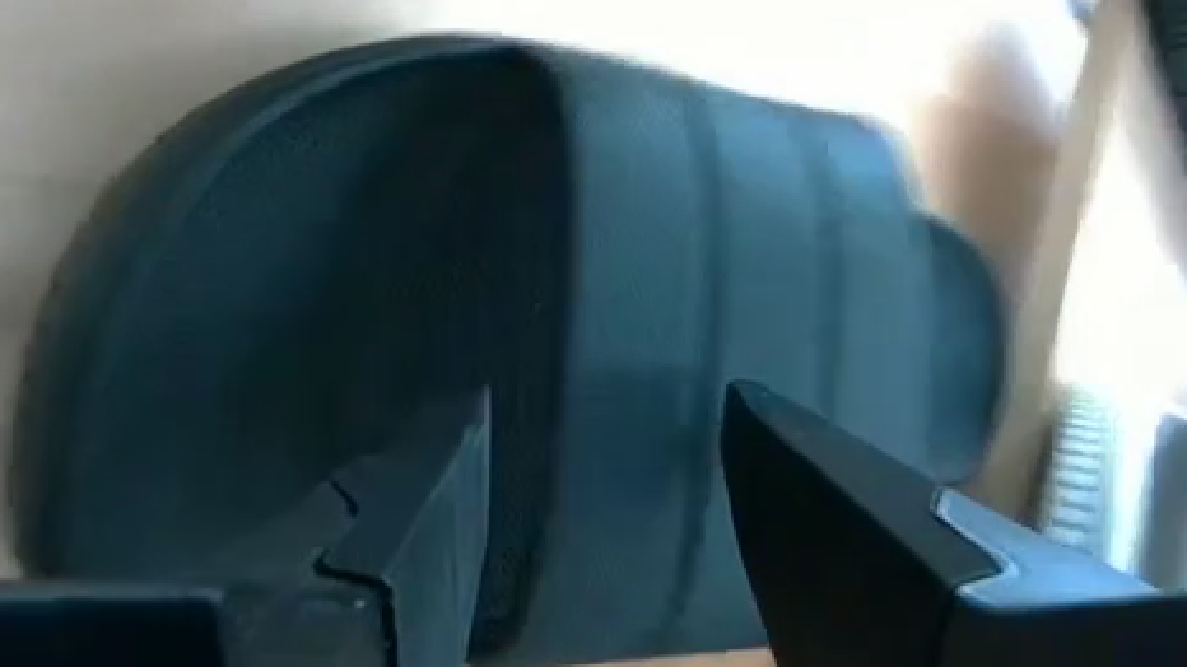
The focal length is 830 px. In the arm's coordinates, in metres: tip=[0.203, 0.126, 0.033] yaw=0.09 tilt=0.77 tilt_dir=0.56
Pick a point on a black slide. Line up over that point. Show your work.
Black slide: pixel (454, 217)
Spot straight below the gripper: (623, 422)
Error right in the image ≈ -0.011 m
Error up in the image ≈ 0.027 m
Image right, in the arm's axes = (cos(yaw), sin(yaw)) = (cos(0.09), sin(0.09)) = (0.996, 0.090)
Image up, in the arm's axes = (-sin(yaw), cos(yaw)) = (-0.090, 0.996)
Move = error right × image right + error up × image up = -0.011 × (0.996, 0.090) + 0.027 × (-0.090, 0.996) = (-0.013, 0.026) m
Goal = tip + move = (0.203, 0.126) + (-0.013, 0.026) = (0.190, 0.152) m
Length of the move = √((-0.013)² + 0.026²) = 0.029 m
Lined up to begin with (within 0.02 m)? 0.029 ≥ 0.02, so no
